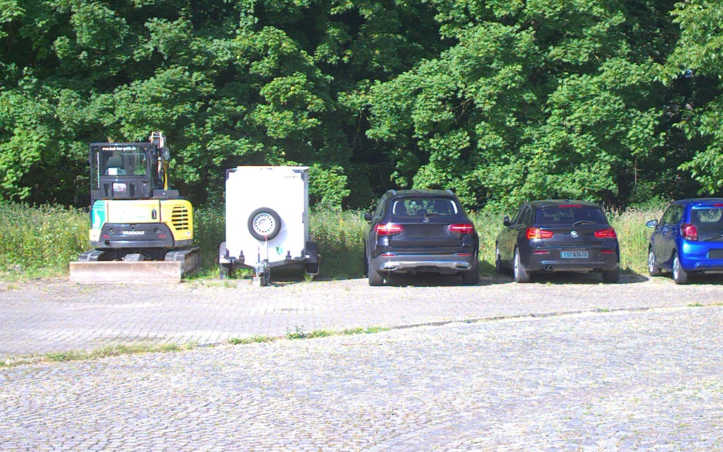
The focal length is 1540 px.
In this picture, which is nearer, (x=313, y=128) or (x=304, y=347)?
(x=304, y=347)

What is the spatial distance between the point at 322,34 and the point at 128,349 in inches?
1118

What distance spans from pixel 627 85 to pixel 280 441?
29393mm

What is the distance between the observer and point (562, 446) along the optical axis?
944cm

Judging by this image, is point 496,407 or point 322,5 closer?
point 496,407

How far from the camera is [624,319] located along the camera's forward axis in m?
19.6

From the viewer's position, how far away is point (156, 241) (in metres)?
28.2

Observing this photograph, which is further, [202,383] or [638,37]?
[638,37]

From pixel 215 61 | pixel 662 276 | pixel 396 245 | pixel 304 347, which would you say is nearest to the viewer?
pixel 304 347

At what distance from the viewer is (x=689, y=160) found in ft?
150

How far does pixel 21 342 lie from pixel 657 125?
24124 millimetres

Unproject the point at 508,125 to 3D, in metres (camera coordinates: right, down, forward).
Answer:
(3.75, -2.54, 39.30)

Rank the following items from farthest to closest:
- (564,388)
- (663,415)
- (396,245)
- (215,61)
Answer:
(215,61), (396,245), (564,388), (663,415)

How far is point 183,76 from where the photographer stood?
1450 inches

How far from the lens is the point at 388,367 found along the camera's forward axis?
1385cm

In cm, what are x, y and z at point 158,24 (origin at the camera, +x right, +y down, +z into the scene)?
(-539, -532, 4085)

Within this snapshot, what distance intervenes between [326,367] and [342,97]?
26109 millimetres

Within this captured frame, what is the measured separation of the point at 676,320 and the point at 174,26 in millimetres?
21084

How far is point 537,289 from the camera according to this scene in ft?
82.4

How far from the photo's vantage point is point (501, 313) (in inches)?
810

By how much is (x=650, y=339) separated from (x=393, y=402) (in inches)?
228

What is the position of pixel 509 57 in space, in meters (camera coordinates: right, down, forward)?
(3.71, -4.20, 38.53)

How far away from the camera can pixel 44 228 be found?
31733 mm
